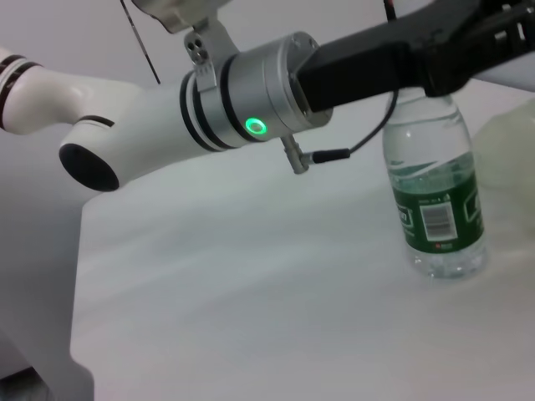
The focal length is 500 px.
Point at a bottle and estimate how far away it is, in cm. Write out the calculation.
Pixel: (435, 210)
Edges: (394, 190), (475, 175)
Size in pixels = sqrt((475 - 394)**2 + (190 - 175)**2) = 82 px
Physical size ~ 5.6 cm
Depth = focal length * physical size / size in pixels = 500 * 5.6 / 82 = 34.1 cm
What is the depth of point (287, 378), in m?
0.358
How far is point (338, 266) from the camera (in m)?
0.452
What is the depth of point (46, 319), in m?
0.856
